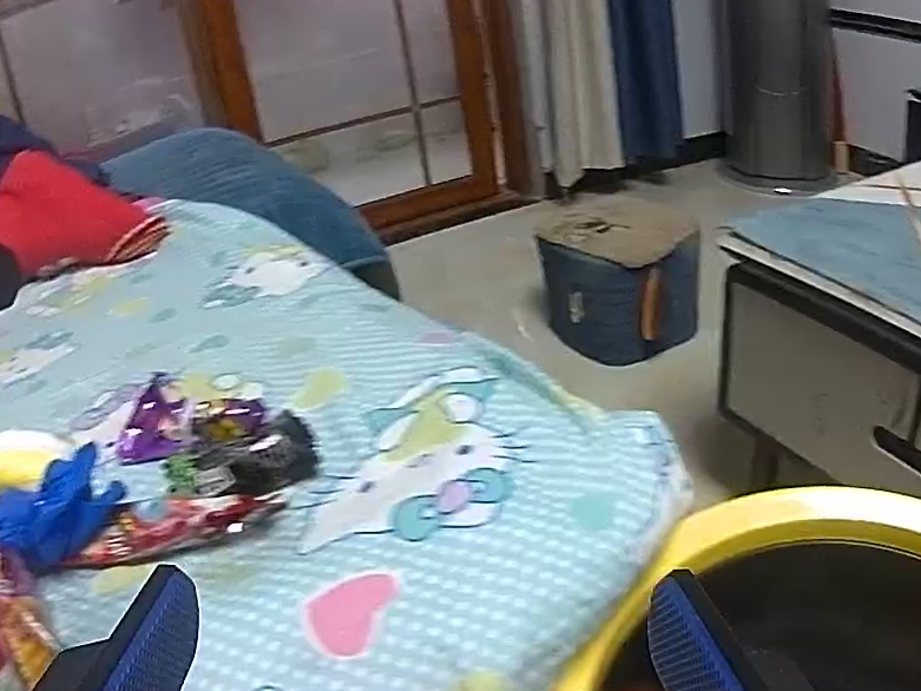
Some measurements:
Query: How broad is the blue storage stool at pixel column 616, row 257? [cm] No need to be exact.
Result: 30
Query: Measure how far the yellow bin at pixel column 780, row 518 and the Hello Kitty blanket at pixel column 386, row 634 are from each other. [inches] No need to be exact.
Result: 8
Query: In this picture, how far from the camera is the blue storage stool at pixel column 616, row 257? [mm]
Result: 1276
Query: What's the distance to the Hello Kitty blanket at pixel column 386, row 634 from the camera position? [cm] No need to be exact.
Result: 24
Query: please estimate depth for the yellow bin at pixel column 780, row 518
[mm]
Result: 330
